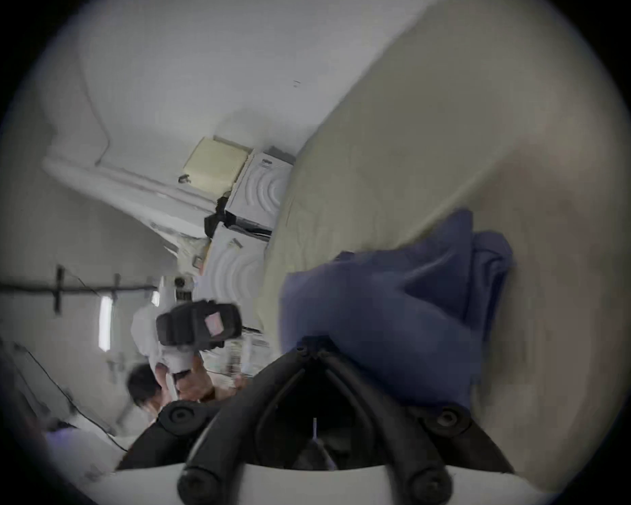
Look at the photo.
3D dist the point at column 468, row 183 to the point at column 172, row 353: 0.353 meters.
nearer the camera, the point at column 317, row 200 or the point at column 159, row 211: The point at column 317, row 200.
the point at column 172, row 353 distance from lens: 0.181 meters.
